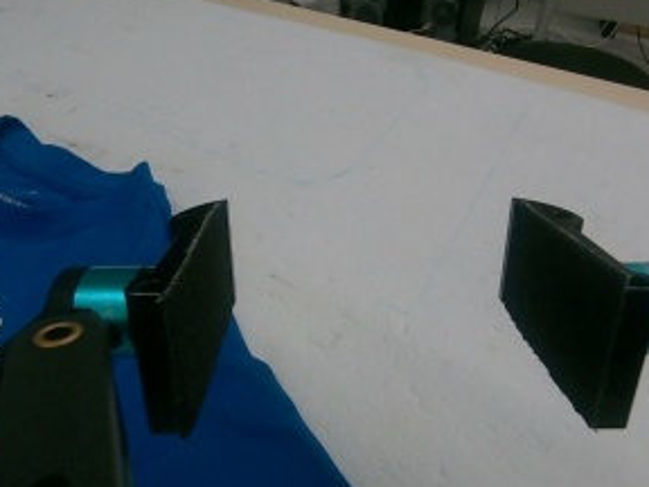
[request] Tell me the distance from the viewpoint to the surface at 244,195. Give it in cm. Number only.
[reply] 27.2
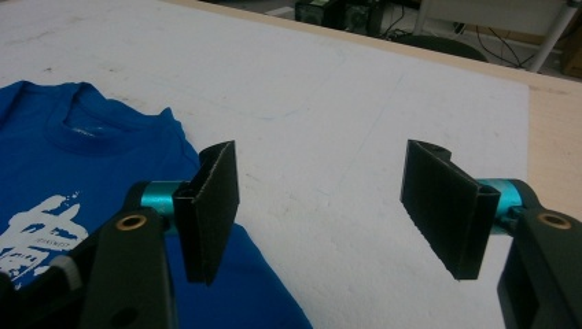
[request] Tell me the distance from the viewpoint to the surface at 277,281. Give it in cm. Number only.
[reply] 16.4
